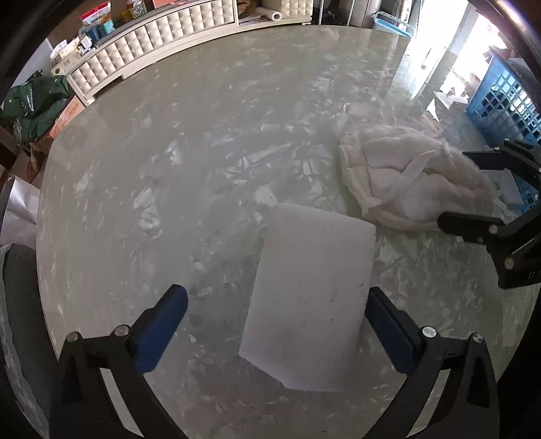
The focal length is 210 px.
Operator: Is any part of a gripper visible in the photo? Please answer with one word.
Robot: Yes
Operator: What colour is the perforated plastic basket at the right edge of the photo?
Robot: Blue.
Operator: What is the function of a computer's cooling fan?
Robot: A cooling fan moves air through the computer to prevent its components from overheating.
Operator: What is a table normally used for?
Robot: A table is normally used to provide a flat, raised surface on which objects may be placed.
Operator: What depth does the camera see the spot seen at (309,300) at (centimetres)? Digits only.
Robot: 9.2
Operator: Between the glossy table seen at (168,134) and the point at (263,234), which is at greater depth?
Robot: glossy table seen at (168,134)
